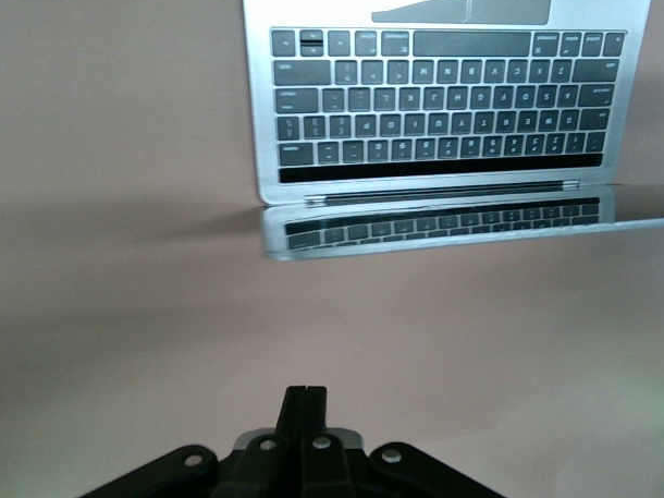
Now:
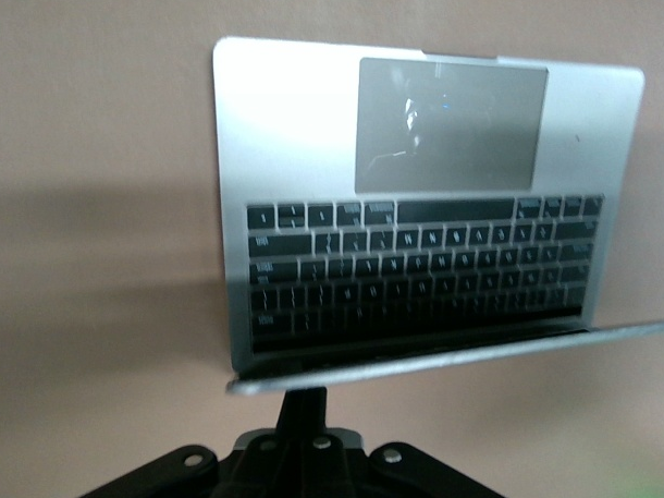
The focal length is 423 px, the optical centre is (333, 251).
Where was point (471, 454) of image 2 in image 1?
[491, 310]
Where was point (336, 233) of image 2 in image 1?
[354, 61]
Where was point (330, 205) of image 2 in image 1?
[347, 32]
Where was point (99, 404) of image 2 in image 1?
[145, 227]
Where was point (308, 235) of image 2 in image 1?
[327, 61]
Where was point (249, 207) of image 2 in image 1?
[273, 29]
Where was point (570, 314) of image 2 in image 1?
[590, 163]
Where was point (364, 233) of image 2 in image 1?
[380, 62]
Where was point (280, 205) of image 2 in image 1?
[300, 30]
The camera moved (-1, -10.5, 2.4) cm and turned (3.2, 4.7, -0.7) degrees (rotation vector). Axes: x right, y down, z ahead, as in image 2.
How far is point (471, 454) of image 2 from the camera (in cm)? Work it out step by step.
Same point in image 1: (491, 310)
Lens distortion: small
With the camera's turn undone = (491, 310) rotated by (-3.2, -4.7, 0.7) degrees = (453, 334)
Parallax in y = 334 - 454 = -120 px
Pixels from centre = 334 - 251 = 83 px
Depth = (focal length * move down - pixels from centre * move ahead) / parallax = (423 * (-10.5) - 83 * 2.4) / (-120) = (-4441.5 - 199.2) / (-120) = -4640.7 / (-120) = 38.7 cm
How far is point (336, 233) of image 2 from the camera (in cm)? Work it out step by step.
Same point in image 1: (354, 61)
Lens distortion: small
With the camera's turn undone = (354, 61) rotated by (-3.2, -4.7, 0.7) degrees = (321, 89)
Parallax in y = 89 - 233 = -144 px
Pixels from centre = 89 - 251 = -162 px
Depth = (focal length * move down - pixels from centre * move ahead) / parallax = (423 * (-10.5) - (-162) * 2.4) / (-144) = (-4441.5 - (-388.8)) / (-144) = -4052.7 / (-144) = 28.1 cm
